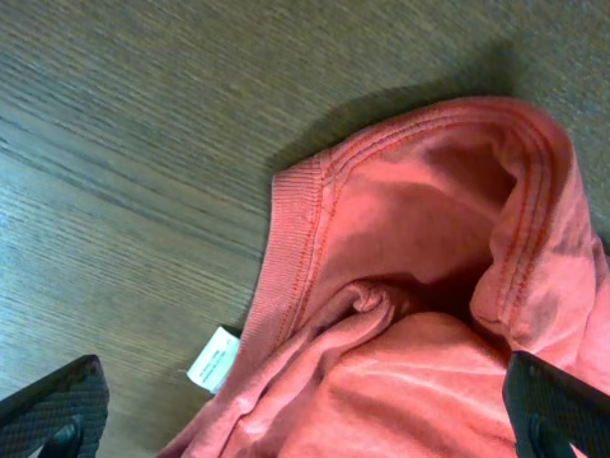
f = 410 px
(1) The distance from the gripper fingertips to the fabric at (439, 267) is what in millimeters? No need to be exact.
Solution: Roughly 84 mm
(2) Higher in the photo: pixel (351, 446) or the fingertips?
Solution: The fingertips
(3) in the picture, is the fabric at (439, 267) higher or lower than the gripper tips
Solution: Higher
